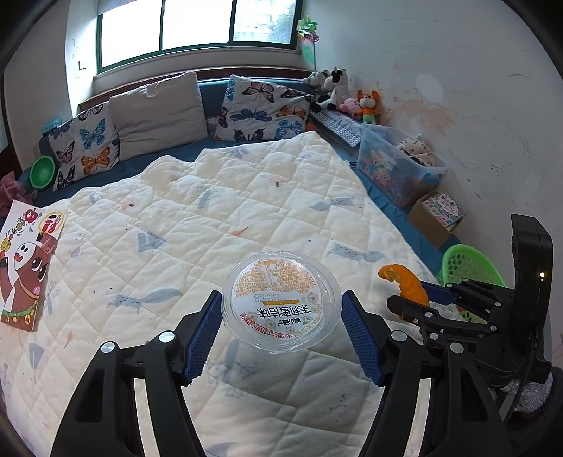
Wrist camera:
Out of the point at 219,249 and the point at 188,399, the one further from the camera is the point at 219,249.
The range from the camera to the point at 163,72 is 1.25 metres.
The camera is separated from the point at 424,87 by 0.73 metres.
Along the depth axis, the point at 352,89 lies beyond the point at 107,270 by 0.97 metres.
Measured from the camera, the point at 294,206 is 0.34 metres away.
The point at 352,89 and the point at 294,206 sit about 1.40 metres from each other.
